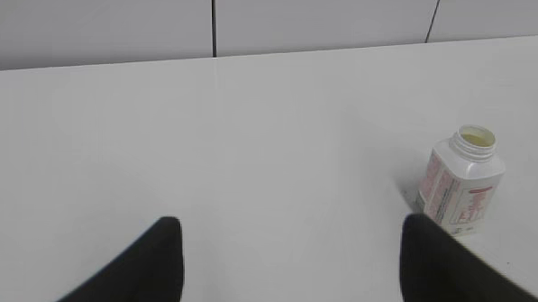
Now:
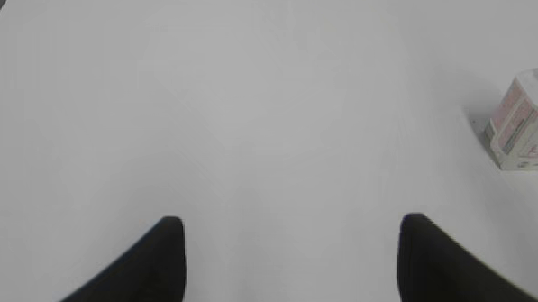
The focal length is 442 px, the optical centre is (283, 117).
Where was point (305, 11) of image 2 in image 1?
[233, 98]
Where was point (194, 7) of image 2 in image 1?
[118, 107]
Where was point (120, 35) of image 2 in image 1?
[39, 147]
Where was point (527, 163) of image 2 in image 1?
[460, 229]
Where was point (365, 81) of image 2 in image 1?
[298, 163]
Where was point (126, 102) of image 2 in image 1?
[47, 222]
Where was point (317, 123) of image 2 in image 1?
[254, 215]
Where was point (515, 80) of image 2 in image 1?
[433, 152]
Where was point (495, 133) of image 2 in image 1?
[425, 203]
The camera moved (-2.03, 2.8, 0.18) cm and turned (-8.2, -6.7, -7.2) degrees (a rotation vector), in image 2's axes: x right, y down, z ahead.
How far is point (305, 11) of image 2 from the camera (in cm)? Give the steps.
In image 1: (233, 98)
Lens distortion: small
Without the rotation = (233, 98) rotated by (8.2, 6.7, 7.2) degrees = (291, 31)
Disparity in y = 31 - 11 = 20 px
Pixels from centre = 31 - 117 = -86 px
Depth = (focal length * move down - pixels from centre * move ahead) / disparity = (442 * 2.8 - (-86) * 0.18) / 20 = (1237.6 - (-15.48)) / 20 = 1253.08 / 20 = 62.7 cm
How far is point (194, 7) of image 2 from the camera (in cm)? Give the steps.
In image 1: (118, 107)
Lens distortion: small
Without the rotation = (118, 107) rotated by (8.2, 6.7, 7.2) degrees = (179, 27)
Disparity in y = 27 - 7 = 20 px
Pixels from centre = 27 - 117 = -90 px
Depth = (focal length * move down - pixels from centre * move ahead) / disparity = (442 * 2.8 - (-90) * 0.18) / 20 = (1237.6 - (-16.2)) / 20 = 1253.8 / 20 = 62.7 cm
